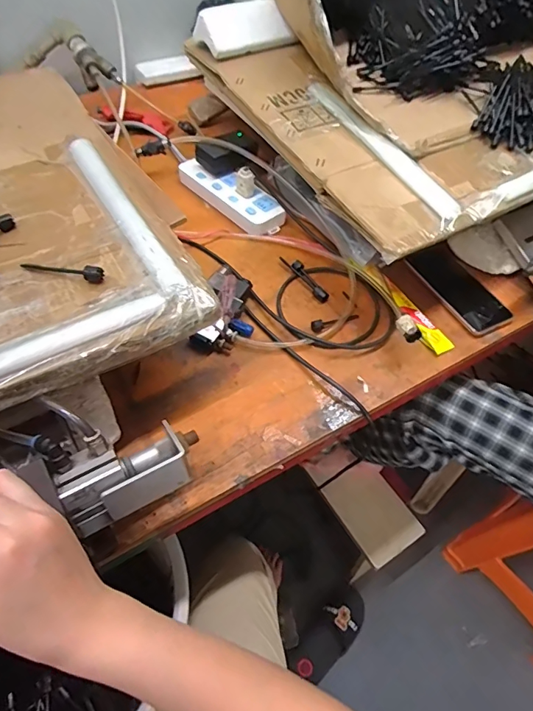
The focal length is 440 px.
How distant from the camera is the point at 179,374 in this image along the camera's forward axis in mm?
541

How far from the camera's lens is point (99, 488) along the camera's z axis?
0.37 metres

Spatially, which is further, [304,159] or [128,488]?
[304,159]

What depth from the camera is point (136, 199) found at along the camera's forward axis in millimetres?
526

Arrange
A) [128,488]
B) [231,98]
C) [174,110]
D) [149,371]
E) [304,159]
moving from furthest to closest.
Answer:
[174,110]
[231,98]
[304,159]
[149,371]
[128,488]

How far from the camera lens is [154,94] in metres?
0.95

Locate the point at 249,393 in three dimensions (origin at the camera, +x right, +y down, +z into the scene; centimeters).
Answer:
(-2.1, 4.6, 53.3)

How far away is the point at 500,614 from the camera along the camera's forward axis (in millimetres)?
1032

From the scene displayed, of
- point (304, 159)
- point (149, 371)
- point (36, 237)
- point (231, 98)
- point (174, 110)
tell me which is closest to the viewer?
point (36, 237)

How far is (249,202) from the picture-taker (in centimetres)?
70.4

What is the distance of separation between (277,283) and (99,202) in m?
0.26

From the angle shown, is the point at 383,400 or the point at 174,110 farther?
the point at 174,110

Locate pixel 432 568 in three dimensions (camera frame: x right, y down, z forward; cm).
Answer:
(41.1, 52.8, 109.3)

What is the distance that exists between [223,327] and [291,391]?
0.390 feet

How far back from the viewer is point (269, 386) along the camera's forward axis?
1.769 feet

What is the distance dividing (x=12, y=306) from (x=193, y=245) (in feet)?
1.04

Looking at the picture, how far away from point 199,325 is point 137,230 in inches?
5.28

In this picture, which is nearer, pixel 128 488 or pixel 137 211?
pixel 128 488

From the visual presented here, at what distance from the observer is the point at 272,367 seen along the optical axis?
555 mm

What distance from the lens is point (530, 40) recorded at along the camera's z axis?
0.77 meters

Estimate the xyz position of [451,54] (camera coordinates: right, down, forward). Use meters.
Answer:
(0.274, -0.445, 0.653)

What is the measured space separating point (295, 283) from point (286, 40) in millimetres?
430

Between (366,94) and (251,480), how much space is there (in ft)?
1.91
